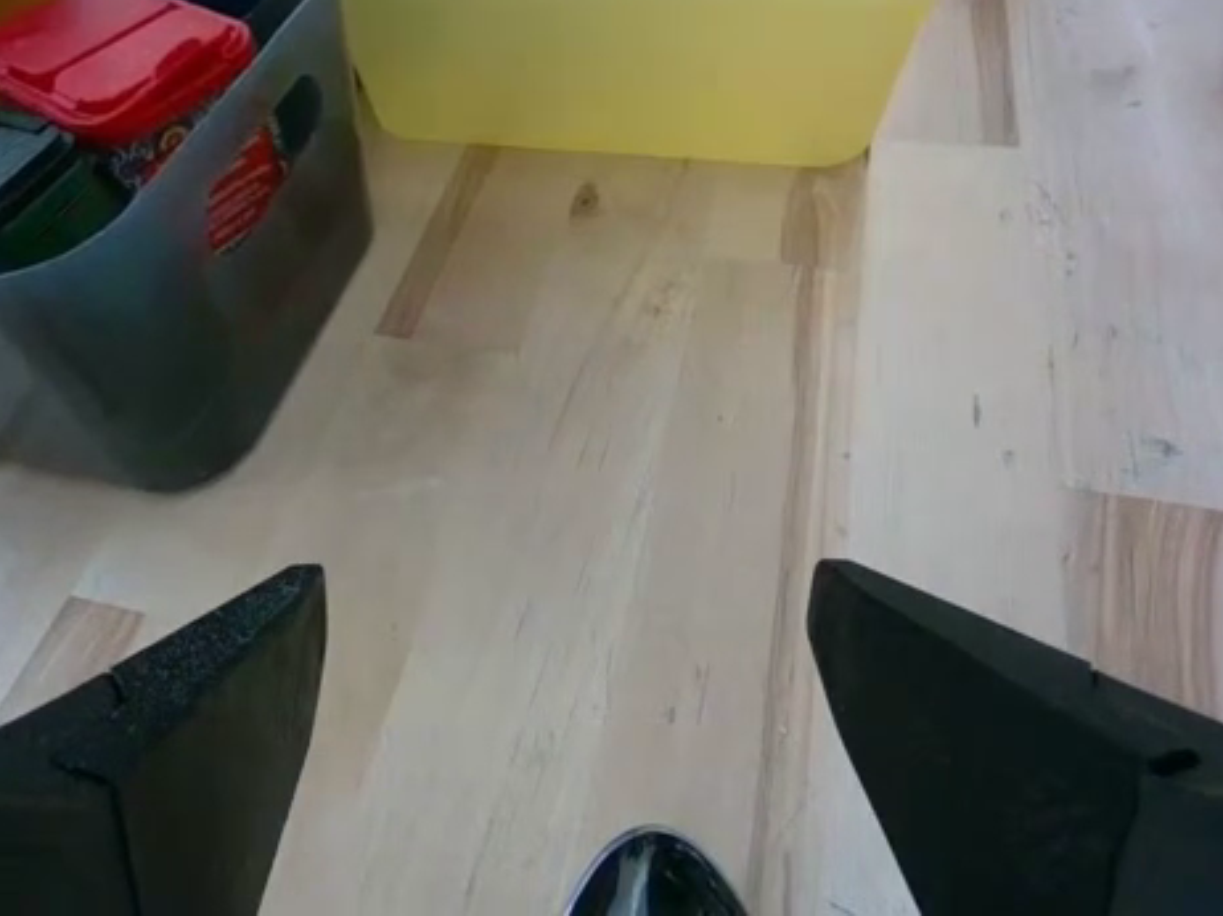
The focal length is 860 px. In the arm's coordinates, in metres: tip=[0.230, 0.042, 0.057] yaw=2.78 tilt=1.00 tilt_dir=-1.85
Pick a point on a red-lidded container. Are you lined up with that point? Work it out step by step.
Red-lidded container: pixel (117, 59)
Going straight down, the gripper lands at: (593, 771)
Error right in the picture ≈ -0.091 m
Error up in the picture ≈ 0.130 m
Picture right, in the arm's axes = (cos(yaw), sin(yaw)) = (cos(2.78), sin(2.78)) = (-0.935, 0.354)
Picture up, in the arm's axes = (-sin(yaw), cos(yaw)) = (-0.354, -0.935)
Move = error right × picture right + error up × picture up = -0.091 × (-0.935, 0.354) + 0.130 × (-0.354, -0.935) = (0.039, -0.154) m
New position = tip + move = (0.230, 0.042) + (0.039, -0.154) = (0.269, -0.112) m
Distance to move = √(0.039² + (-0.154)²) = 0.159 m
Lined up (within 0.02 m)? 0.159 ≥ 0.02, so no
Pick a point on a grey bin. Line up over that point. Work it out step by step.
Grey bin: pixel (99, 364)
Going straight down, the gripper lands at: (593, 771)
Error right in the picture ≈ -0.097 m
Error up in the picture ≈ 0.072 m
Picture right, in the arm's axes = (cos(yaw), sin(yaw)) = (cos(2.78), sin(2.78)) = (-0.935, 0.354)
Picture up, in the arm's axes = (-sin(yaw), cos(yaw)) = (-0.354, -0.935)
Move = error right × picture right + error up × picture up = -0.097 × (-0.935, 0.354) + 0.072 × (-0.354, -0.935) = (0.065, -0.102) m
New position = tip + move = (0.230, 0.042) + (0.065, -0.102) = (0.295, -0.060) m
Distance to move = √(0.065² + (-0.102)²) = 0.121 m
Lined up already (within 0.02 m)? 0.121 ≥ 0.02, so no
